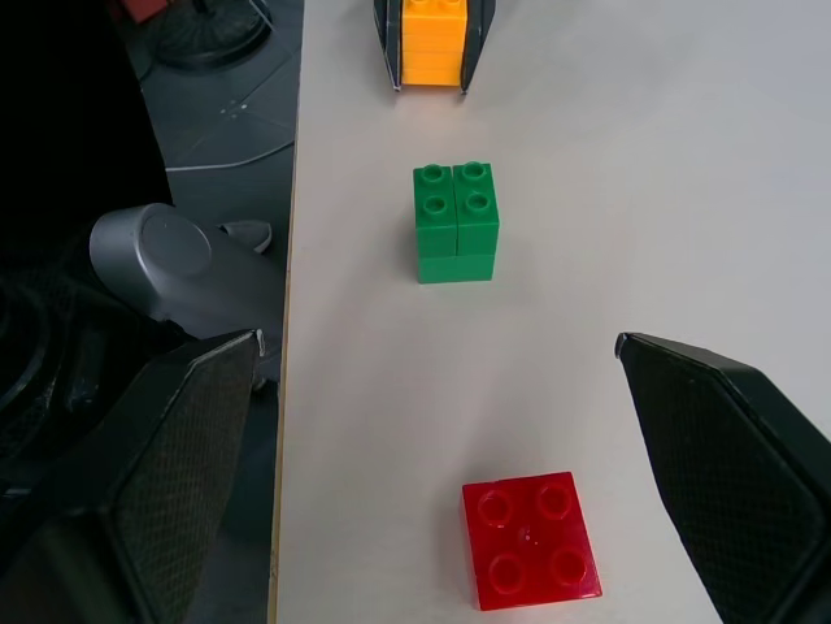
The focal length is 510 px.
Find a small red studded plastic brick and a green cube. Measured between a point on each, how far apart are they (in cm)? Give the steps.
Small red studded plastic brick: at (533, 558), depth ≈ 13.2 cm
Green cube: at (477, 211), depth ≈ 18.2 cm
Offset in the image plane ≈ 10.0 cm
Depth offset = 18.2 - 13.2 = 5.0 cm
Total distance = √(offset in the image plane² + depth offset²) = √(10.0² + 5.0²) = 11.2 cm
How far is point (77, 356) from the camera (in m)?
0.281
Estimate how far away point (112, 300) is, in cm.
33.0
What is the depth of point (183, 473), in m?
0.067
